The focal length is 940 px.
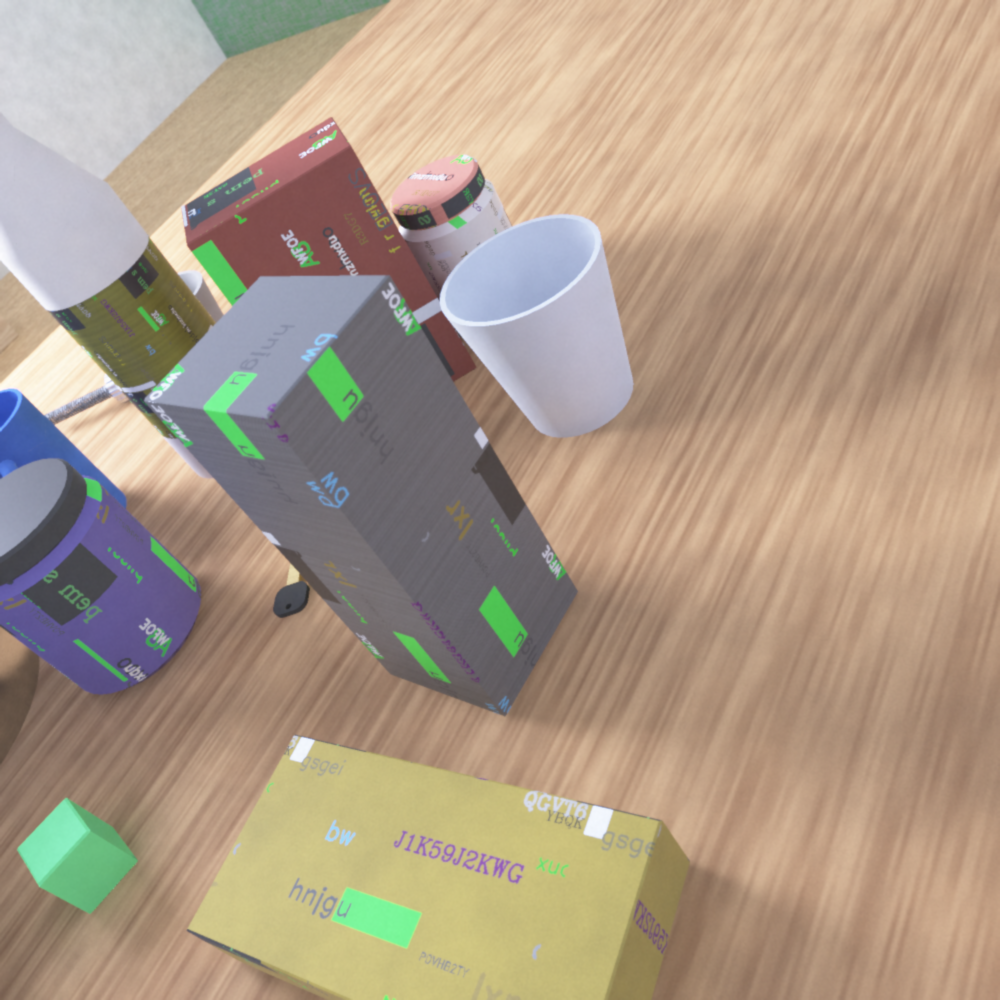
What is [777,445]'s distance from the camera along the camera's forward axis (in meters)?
0.46

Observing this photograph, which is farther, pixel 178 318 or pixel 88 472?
pixel 88 472

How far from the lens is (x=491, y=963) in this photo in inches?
12.13

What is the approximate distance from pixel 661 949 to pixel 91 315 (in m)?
0.46

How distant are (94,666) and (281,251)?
0.820ft

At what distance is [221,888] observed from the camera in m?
0.37

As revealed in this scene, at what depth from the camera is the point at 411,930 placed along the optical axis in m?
0.33

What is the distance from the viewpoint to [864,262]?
20.50 inches

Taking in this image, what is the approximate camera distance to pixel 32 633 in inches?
19.44

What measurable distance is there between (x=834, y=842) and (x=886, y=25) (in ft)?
2.00

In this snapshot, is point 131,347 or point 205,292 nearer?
point 131,347

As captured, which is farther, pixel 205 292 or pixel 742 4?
pixel 742 4

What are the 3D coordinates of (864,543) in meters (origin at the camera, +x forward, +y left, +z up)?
(0.400, -0.154, -0.018)

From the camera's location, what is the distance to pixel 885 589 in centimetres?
38.1

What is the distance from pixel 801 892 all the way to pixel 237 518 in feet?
1.36

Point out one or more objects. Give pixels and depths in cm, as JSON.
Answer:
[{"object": "cup", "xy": [550, 340], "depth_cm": 46.7}, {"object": "block", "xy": [76, 856], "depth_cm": 42.5}]

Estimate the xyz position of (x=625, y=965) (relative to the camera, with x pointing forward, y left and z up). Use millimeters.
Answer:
(297, -39, -146)

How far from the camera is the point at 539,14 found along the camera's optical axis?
1.01 m
